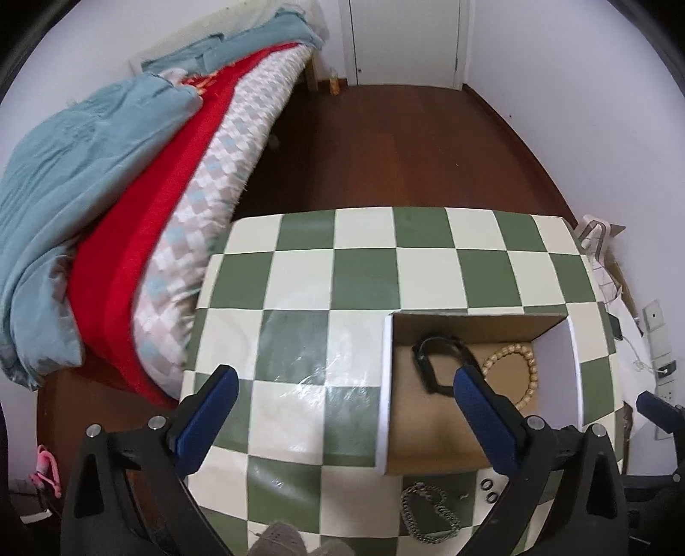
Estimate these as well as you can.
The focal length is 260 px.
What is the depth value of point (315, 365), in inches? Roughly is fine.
10 inches
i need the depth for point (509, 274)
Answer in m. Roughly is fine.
0.28 metres
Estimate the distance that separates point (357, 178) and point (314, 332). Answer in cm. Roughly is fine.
91 centimetres
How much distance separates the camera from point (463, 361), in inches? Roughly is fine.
9 inches
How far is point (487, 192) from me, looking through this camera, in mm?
947 millimetres
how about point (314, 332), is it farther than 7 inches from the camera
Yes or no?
Yes
